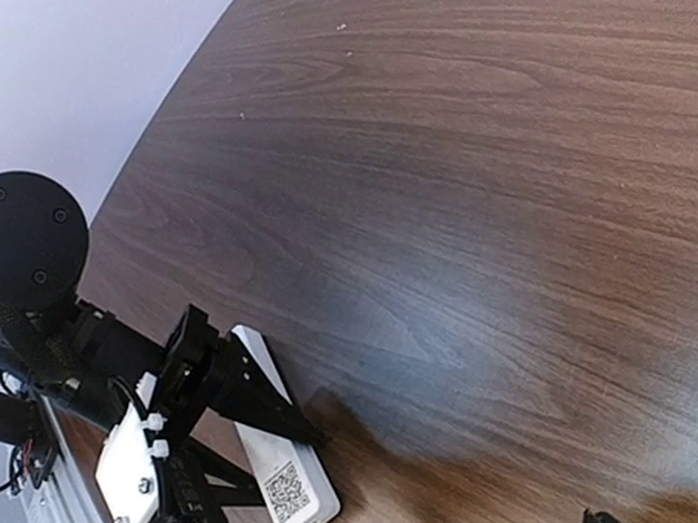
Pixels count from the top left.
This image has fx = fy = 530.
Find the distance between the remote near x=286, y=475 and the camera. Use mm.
The depth is 273 mm.
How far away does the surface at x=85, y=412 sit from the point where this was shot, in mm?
The surface at x=85, y=412 sits about 232 mm away.
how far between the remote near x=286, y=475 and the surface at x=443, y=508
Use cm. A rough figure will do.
It's about 9 cm.
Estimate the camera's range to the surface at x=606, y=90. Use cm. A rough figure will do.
Its depth is about 27 cm.
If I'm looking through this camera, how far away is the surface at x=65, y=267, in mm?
It's 176 mm away.
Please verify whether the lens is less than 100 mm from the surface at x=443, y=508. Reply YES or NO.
NO
